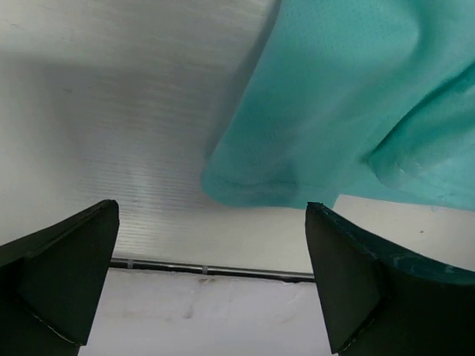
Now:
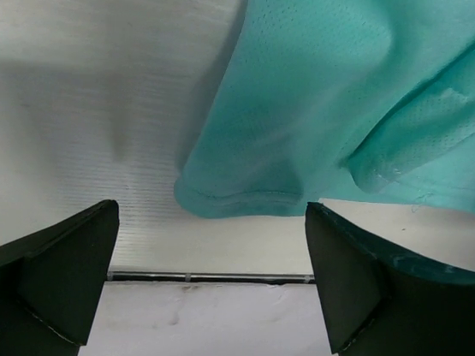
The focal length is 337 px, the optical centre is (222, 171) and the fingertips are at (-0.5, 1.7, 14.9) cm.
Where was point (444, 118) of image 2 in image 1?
[468, 115]
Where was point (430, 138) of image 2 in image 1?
[454, 134]
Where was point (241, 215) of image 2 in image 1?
[265, 205]
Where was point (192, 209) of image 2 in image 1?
[217, 197]
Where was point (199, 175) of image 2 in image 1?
[226, 164]
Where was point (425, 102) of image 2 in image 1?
[449, 99]
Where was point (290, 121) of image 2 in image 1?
[314, 114]
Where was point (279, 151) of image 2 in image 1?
[302, 143]
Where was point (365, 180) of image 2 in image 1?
[386, 175]
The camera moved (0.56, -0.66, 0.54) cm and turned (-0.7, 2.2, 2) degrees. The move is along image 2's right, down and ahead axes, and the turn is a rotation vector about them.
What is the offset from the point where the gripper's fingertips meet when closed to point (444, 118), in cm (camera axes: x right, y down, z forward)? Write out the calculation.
Match in image 1: (468, 115)
Lens distortion: small
Corrected for the turn = (468, 115) rotated by (0.7, -2.2, -2) degrees = (447, 104)
Parallax in y = 104 - 118 = -14 px
Pixels from centre = 104 - 171 = -67 px
Depth = (focal length · move down - pixels from centre · move ahead) / parallax = (337 · (-0.66) - (-67) · 0.54) / (-14) = (-222.42 - (-36.18)) / (-14) = -186.24 / (-14) = 13.3 cm
Right of the camera = (x - centre x) · depth / focal length = (444 - 222) · 13.3 / 337 = 8.8 cm
Down from the camera = (y - centre y) · depth / focal length = (118 - 171) · 13.3 / 337 = -2.1 cm
Offset = (right, down, depth) - fingertips = (8.8, -2.1, 13.3) - (-0.5, 1.7, 14.9) = (9.3, -3.8, -1.6) cm
Is that point where the fingertips would close? no
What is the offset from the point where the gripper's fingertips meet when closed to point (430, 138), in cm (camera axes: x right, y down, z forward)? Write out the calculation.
Match in image 1: (454, 134)
Lens distortion: small
Corrected for the turn = (454, 134) rotated by (0.7, -2.2, -2) degrees = (434, 123)
Parallax in y = 123 - 138 = -15 px
Pixels from centre = 123 - 171 = -48 px
Depth = (focal length · move down - pixels from centre · move ahead) / parallax = (337 · (-0.66) - (-48) · 0.54) / (-15) = (-222.42 - (-25.92)) / (-15) = -196.5 / (-15) = 13.1 cm
Right of the camera = (x - centre x) · depth / focal length = (430 - 222) · 13.1 / 337 = 8.1 cm
Down from the camera = (y - centre y) · depth / focal length = (138 - 171) · 13.1 / 337 = -1.3 cm
Offset = (right, down, depth) - fingertips = (8.1, -1.3, 13.1) - (-0.5, 1.7, 14.9) = (8.6, -3.0, -1.8) cm
Is that point where the fingertips would close? no
